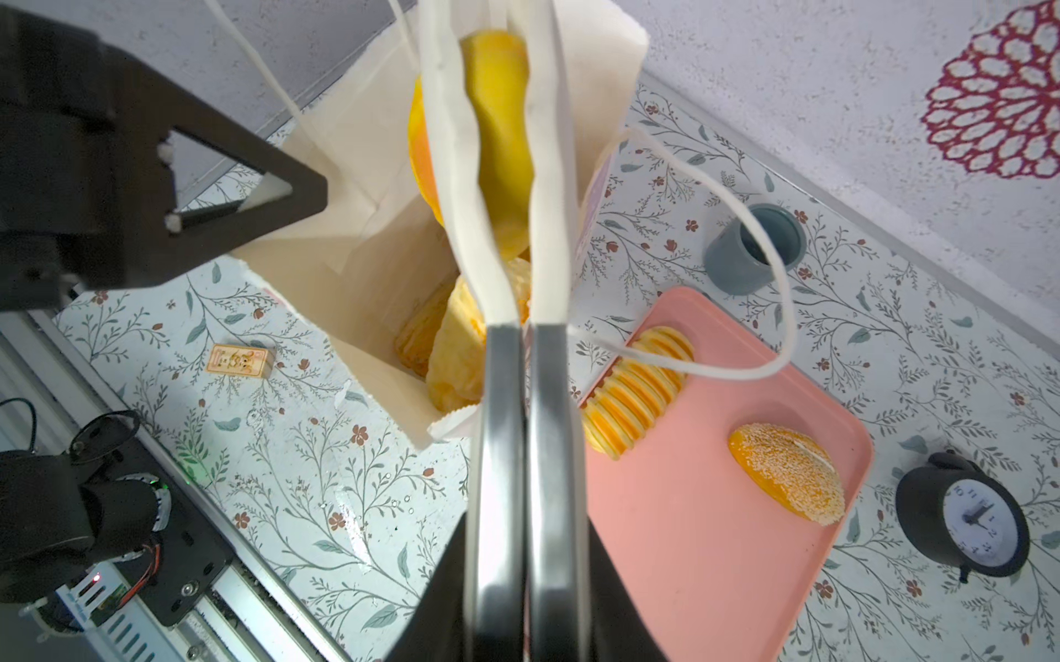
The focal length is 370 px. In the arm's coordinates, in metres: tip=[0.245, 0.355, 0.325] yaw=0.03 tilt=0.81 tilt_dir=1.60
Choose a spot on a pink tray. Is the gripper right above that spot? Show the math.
Pink tray: pixel (715, 557)
Going straight down, the gripper lands at: (522, 533)
Error right in the image ~ 0.188 m
Error up in the image ~ -0.069 m
Image right, in the arm's axes = (cos(yaw), sin(yaw)) = (cos(0.03), sin(0.03)) = (1.000, 0.030)
Image up, in the arm's axes = (-sin(yaw), cos(yaw)) = (-0.030, 1.000)
Move = error right * image right + error up * image up = 0.188 * (1.000, 0.030) + (-0.069) * (-0.030, 1.000) = (0.190, -0.063) m
New position = tip + move = (0.245, 0.355) + (0.190, -0.063) = (0.435, 0.292) m
Length of the move = sqrt(0.190**2 + (-0.063)**2) = 0.200 m
Lined up (within 0.02 m)? 0.200 >= 0.02, so no
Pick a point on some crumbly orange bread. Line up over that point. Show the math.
Crumbly orange bread: pixel (785, 463)
Going straight down, the gripper lands at: (522, 533)
Error right in the image ~ 0.244 m
Error up in the image ~ 0.014 m
Image right, in the arm's axes = (cos(yaw), sin(yaw)) = (cos(0.03), sin(0.03)) = (1.000, 0.030)
Image up, in the arm's axes = (-sin(yaw), cos(yaw)) = (-0.030, 1.000)
Move = error right * image right + error up * image up = 0.244 * (1.000, 0.030) + 0.014 * (-0.030, 1.000) = (0.244, 0.021) m
New position = tip + move = (0.245, 0.355) + (0.244, 0.021) = (0.489, 0.376) m
Length of the move = sqrt(0.244**2 + 0.021**2) = 0.245 m
Lined up before the move (within 0.02 m)? 0.245 >= 0.02, so no
